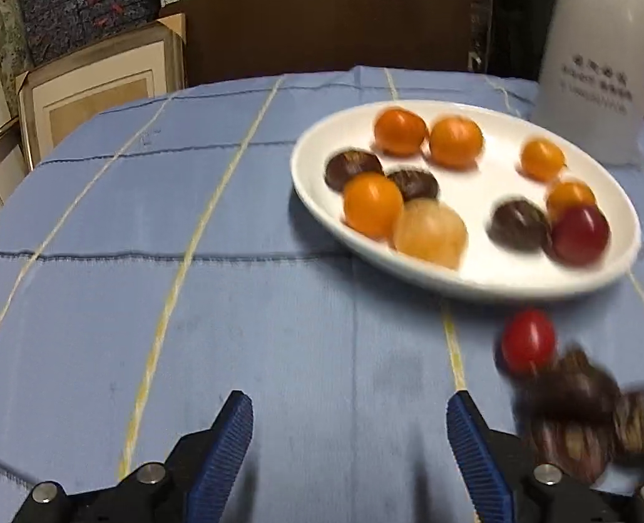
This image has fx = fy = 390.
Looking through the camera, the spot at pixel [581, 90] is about 31 cm away.
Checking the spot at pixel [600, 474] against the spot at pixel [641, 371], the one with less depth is the spot at pixel [600, 474].
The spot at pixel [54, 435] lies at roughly 15 cm from the camera.
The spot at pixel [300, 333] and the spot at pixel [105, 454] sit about 12 cm from each other.
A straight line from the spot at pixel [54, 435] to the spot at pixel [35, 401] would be 3 cm long.
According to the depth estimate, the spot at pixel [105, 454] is 15 cm from the camera.
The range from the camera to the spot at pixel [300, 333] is 20 cm.
